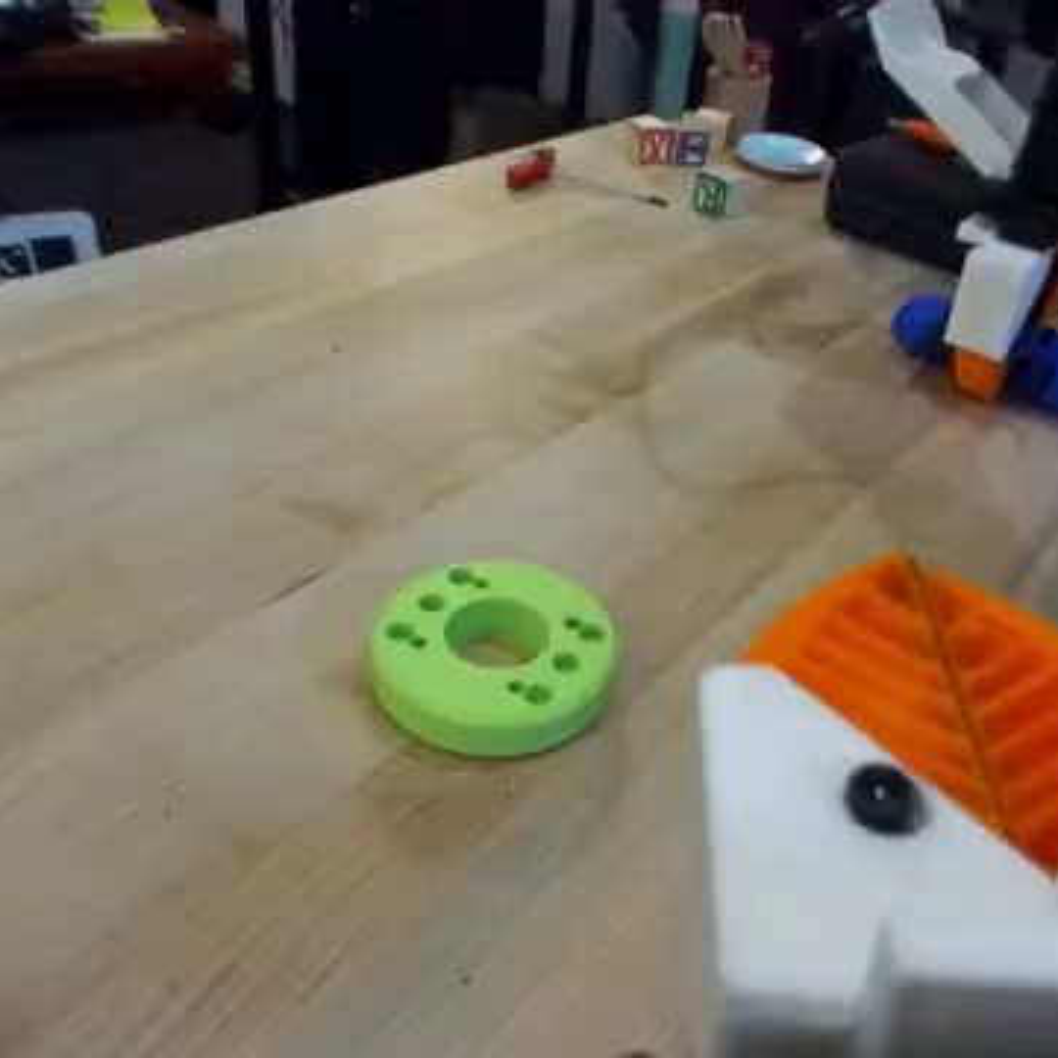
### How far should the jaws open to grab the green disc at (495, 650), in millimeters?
86 millimeters

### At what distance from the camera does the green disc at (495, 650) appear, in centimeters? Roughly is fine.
40 centimeters

